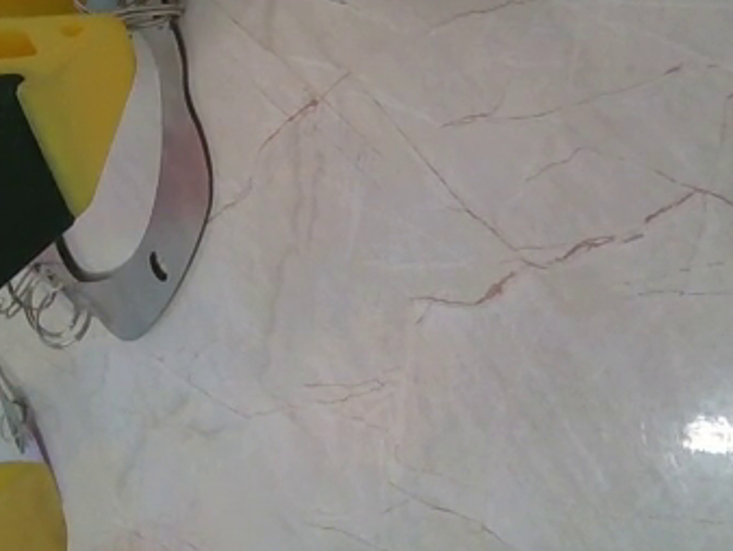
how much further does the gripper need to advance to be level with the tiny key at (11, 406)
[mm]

235

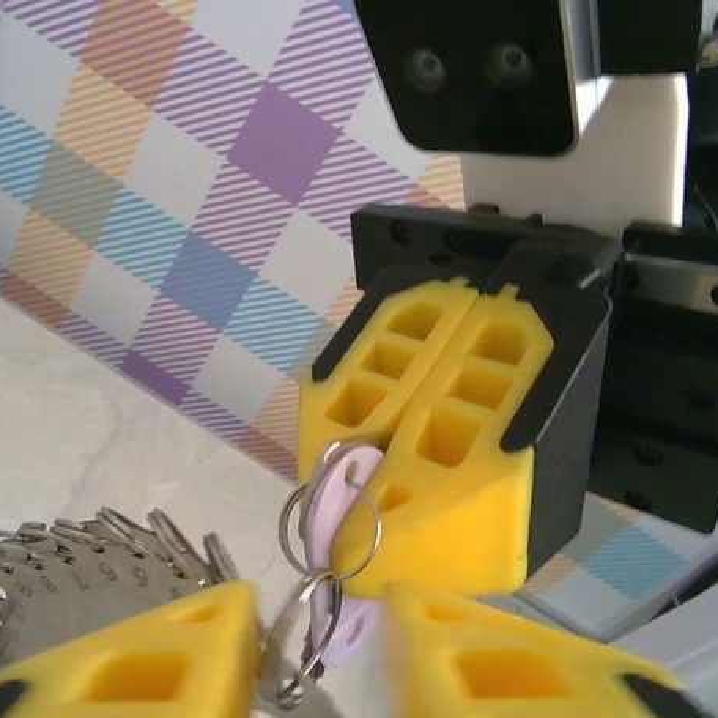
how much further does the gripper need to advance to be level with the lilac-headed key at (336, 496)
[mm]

17

